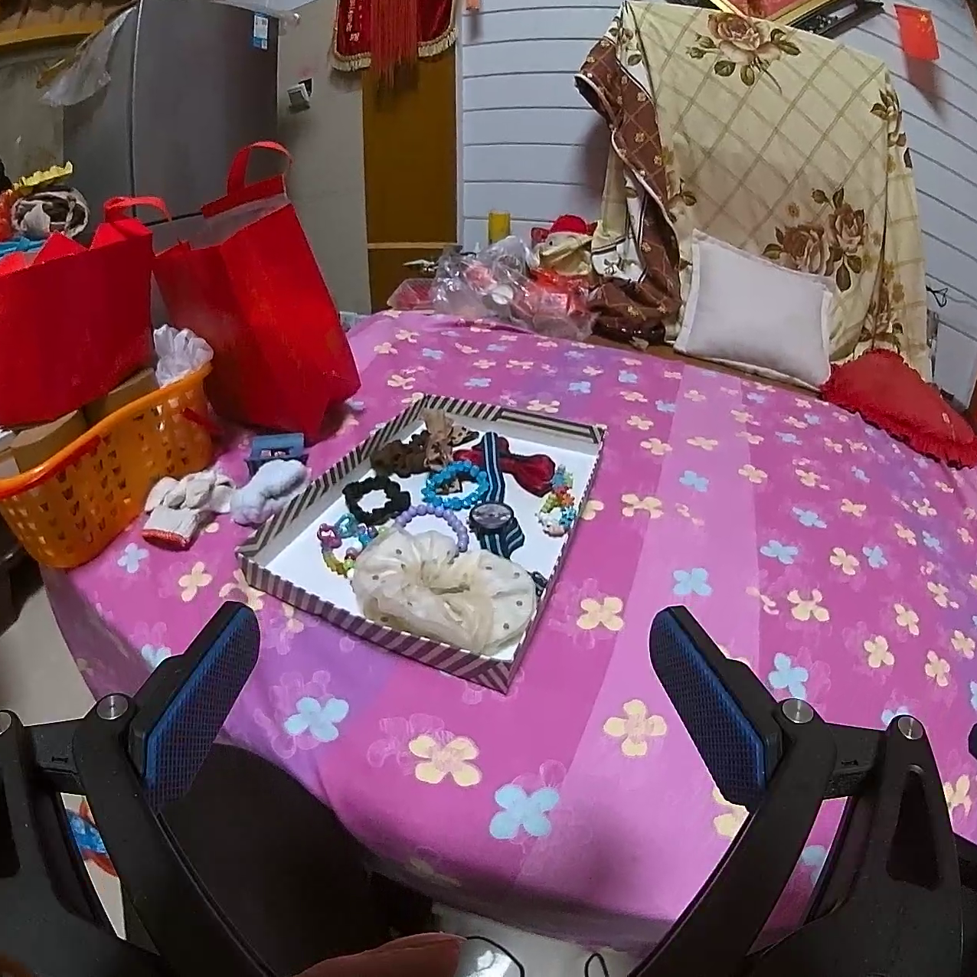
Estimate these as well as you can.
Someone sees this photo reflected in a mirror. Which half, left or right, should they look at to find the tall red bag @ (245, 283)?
right

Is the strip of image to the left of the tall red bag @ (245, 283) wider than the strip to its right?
no

